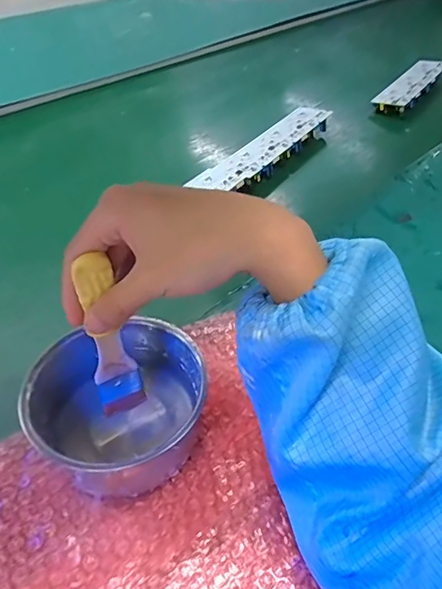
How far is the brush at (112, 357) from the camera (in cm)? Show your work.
Edge pixels: (85, 252), (127, 410)
Real size across the view ≈ 10.8 cm
Size in the image = √((127 − 85)² + (410 − 252)²) = 163 px
Focal length ≈ 480 px
Distance from the camera = focal length × real size / size in the image = 480 × 10.8 / 163 = 31.8 cm
